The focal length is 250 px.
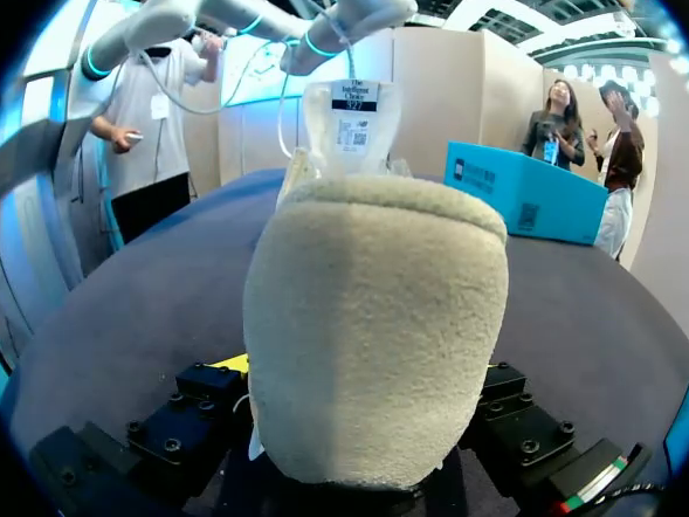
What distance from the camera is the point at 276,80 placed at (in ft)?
4.57

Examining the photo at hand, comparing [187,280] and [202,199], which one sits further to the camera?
[202,199]

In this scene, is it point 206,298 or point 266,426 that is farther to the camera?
point 206,298

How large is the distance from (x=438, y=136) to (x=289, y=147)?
1118 mm

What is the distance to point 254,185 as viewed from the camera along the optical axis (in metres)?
0.62

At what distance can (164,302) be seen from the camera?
18.4 cm

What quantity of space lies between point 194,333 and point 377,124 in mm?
209

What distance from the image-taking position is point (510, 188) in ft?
1.11

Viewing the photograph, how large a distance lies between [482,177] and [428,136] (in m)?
1.37

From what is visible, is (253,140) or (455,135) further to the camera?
(253,140)

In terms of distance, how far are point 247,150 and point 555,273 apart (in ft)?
6.69

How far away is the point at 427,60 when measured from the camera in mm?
1272

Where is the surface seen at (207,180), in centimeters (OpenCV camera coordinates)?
(-122.7, -69.7, 188.7)

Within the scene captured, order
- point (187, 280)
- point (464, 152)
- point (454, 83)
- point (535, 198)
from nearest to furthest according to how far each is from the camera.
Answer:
point (187, 280) → point (535, 198) → point (464, 152) → point (454, 83)

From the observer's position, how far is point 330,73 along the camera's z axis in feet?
4.27

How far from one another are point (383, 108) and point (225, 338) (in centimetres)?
20.3

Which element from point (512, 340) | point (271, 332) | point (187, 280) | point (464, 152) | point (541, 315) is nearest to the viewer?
point (271, 332)

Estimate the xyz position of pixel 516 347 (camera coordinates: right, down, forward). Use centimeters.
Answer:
(13.2, 6.9, 14.7)

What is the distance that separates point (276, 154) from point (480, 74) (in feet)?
5.35

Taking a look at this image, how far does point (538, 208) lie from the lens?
1.070ft

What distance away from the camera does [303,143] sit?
1739 millimetres

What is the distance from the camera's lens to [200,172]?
1.85 meters

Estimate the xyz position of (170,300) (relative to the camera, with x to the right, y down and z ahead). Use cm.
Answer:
(-16.5, 3.8, 18.8)
